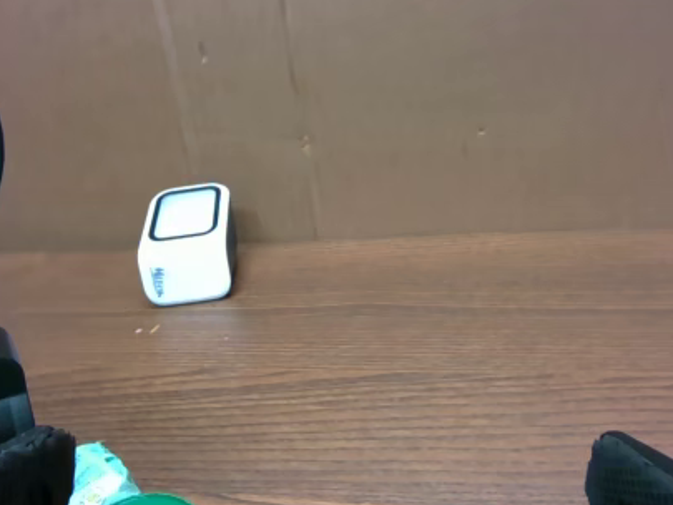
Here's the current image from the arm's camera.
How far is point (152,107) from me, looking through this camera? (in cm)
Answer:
63.6
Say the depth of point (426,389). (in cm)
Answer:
38.6
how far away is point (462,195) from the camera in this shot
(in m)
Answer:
0.600
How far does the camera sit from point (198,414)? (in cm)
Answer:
39.2
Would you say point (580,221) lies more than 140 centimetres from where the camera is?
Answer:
no
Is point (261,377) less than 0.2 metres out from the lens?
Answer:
no
